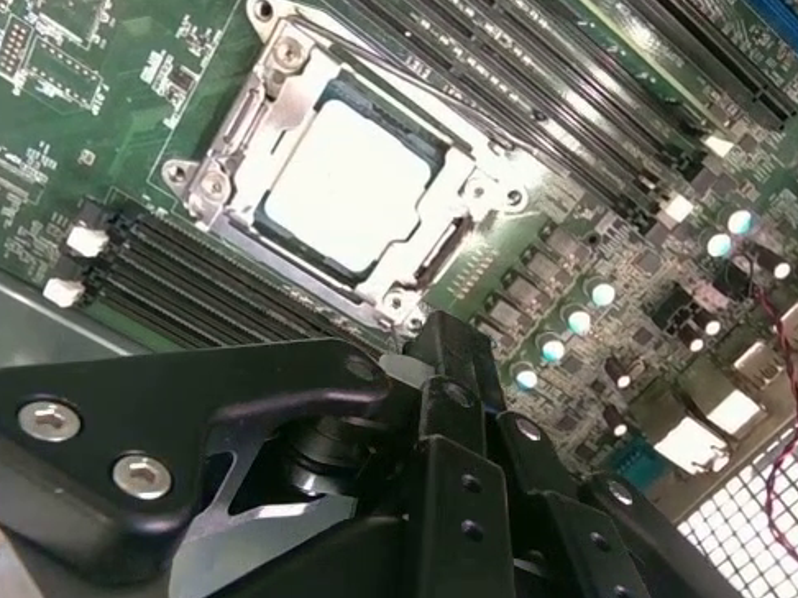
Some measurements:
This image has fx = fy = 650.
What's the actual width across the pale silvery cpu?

0.044 meters.

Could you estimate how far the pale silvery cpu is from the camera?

0.206 meters.

